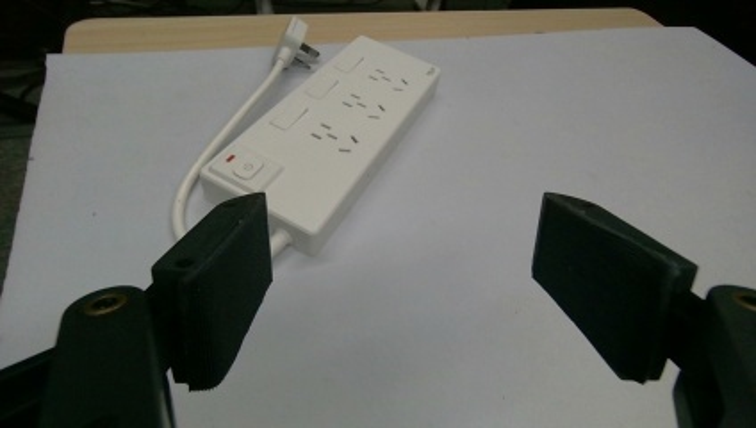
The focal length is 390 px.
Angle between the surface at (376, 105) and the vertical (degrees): 89
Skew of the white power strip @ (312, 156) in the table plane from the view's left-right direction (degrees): 63
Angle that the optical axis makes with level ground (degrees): 52
